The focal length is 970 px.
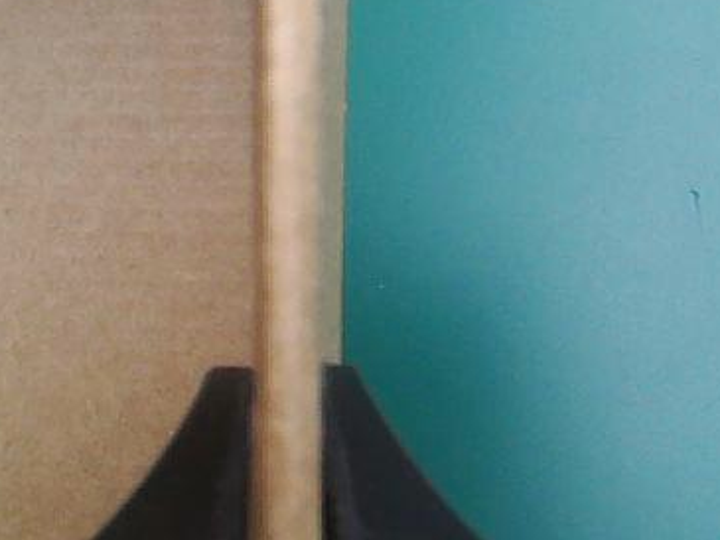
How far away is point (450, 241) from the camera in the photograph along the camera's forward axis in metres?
0.315

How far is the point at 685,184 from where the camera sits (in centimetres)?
30.5

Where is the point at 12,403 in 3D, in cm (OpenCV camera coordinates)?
(-5.7, 2.2, 15.9)

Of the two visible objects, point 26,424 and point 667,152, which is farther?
point 667,152

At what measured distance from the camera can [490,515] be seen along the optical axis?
0.290 metres

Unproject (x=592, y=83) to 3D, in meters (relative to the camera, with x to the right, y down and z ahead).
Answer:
(0.075, -0.061, 0.320)

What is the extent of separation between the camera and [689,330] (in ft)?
0.961

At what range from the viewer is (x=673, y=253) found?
11.80 inches

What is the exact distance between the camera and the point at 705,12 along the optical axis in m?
0.319

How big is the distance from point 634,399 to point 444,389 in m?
0.053

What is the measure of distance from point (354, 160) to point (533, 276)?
7.2 cm

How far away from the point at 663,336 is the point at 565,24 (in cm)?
10.8

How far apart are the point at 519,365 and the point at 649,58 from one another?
108 millimetres

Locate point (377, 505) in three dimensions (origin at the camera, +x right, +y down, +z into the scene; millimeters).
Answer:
(1, 21, 89)

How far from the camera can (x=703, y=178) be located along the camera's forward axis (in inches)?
11.98

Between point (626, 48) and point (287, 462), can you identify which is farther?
point (626, 48)

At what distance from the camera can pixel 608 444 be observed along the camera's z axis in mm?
289

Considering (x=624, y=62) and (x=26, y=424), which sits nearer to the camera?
(x=26, y=424)

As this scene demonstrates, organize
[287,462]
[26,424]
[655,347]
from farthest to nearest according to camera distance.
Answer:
[655,347] → [26,424] → [287,462]

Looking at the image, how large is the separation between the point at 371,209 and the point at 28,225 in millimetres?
179

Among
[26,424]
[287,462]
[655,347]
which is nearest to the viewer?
[287,462]

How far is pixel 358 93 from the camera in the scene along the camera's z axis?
0.338m

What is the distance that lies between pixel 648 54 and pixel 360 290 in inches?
4.71
